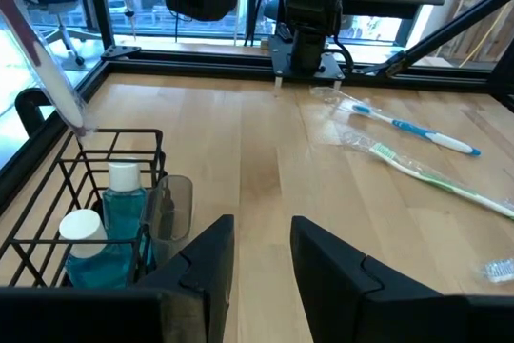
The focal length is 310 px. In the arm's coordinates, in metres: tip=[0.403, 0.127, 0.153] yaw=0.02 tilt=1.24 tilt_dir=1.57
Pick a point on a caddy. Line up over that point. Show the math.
Caddy: at (107, 206)
Where the gripper would land: below the image
Offset right in the image ≈ -0.103 m
Offset up in the image ≈ 0.094 m
Image right, in the arm's axes = (cos(yaw), sin(yaw)) = (cos(0.02), sin(0.02)) = (1.000, 0.020)
Image up, in the arm's axes = (-sin(yaw), cos(yaw)) = (-0.020, 1.000)
Move = offset right · image right + offset up · image up = -0.103 · (1.000, 0.020) + 0.094 · (-0.020, 1.000) = (-0.105, 0.092) m
Goal = tip + move = (0.403, 0.127) + (-0.105, 0.092) = (0.298, 0.219) m
Length of the move = √((-0.105)² + 0.092²) = 0.140 m
Already lined up (within 0.02 m)? 0.140 ≥ 0.02, so no
